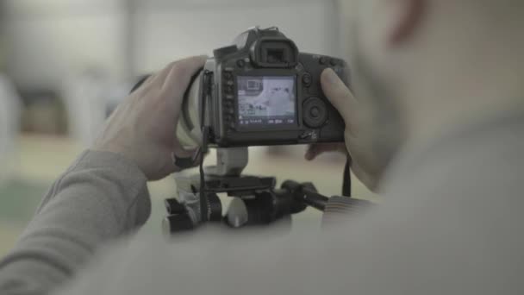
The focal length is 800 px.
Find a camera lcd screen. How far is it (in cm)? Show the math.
Pixel: (267, 100)
Edge pixels: (239, 100), (296, 101)
Apparent span = sqrt((296 - 239)^2 + (101 - 100)^2) = 57 px
True span: about 6.0 cm
Depth = focal length * true span / apparent span = 800 * 6.0 / 57 = 84.2 cm
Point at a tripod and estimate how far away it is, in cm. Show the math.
Pixel: (244, 192)
Edge pixels: (166, 199), (325, 196)
Apparent span = sqrt((325 - 166)^2 + (199 - 196)^2) = 159 px
True span: about 17.9 cm
Depth = focal length * true span / apparent span = 800 * 17.9 / 159 = 90.1 cm
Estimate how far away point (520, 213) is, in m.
0.510
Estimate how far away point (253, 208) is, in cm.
91.2
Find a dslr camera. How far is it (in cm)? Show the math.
Pixel: (261, 97)
Edge pixels: (182, 109), (347, 79)
Apparent span = sqrt((347 - 182)^2 + (109 - 79)^2) = 168 px
True span: about 17.8 cm
Depth = focal length * true span / apparent span = 800 * 17.8 / 168 = 84.8 cm
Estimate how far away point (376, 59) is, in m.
0.575
